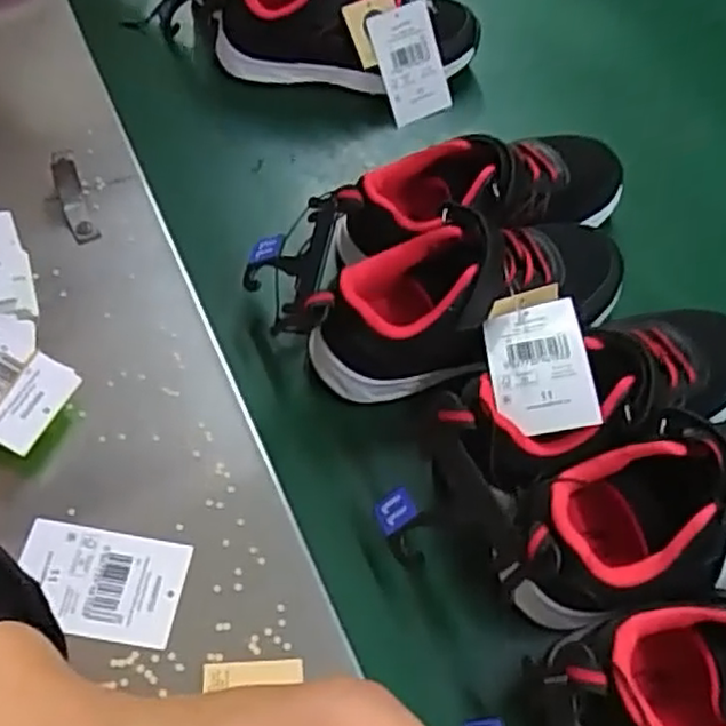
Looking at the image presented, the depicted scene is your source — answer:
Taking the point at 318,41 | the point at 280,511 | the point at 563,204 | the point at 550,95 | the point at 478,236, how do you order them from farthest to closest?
the point at 550,95 → the point at 318,41 → the point at 563,204 → the point at 478,236 → the point at 280,511

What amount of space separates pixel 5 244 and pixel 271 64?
24.1 cm

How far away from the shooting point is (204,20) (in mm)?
598

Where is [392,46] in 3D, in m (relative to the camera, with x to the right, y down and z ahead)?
(0.022, -0.229, 0.569)

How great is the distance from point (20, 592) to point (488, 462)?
24.1cm

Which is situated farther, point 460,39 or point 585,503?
point 460,39

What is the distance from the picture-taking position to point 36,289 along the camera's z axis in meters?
0.463

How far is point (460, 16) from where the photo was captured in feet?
1.914

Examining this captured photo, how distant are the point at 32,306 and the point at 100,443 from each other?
9.3 centimetres

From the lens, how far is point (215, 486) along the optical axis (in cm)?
40.7

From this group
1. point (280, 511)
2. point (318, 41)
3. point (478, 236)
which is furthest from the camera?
point (318, 41)

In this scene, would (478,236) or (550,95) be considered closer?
(478,236)

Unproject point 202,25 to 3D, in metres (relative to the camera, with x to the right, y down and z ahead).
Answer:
(-0.123, -0.259, 0.605)

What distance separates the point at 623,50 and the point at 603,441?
0.384 meters

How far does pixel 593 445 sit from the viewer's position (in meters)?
0.397

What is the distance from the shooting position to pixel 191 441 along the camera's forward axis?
1.370 ft

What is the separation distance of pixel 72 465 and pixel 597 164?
0.368 metres

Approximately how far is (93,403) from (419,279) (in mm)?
195

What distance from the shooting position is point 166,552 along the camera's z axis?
0.391m

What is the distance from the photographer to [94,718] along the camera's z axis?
6.79 inches

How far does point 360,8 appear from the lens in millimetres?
551

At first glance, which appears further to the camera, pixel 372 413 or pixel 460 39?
pixel 460 39

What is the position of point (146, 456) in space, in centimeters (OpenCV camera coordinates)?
(-11.2, 4.9, 41.6)
